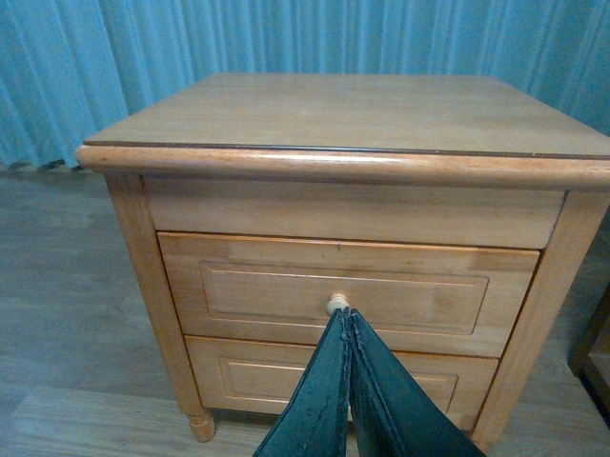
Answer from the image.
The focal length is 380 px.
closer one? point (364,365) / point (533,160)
point (364,365)

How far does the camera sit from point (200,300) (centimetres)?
43cm

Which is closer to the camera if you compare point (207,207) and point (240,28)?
point (207,207)

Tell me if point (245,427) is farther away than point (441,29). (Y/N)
N

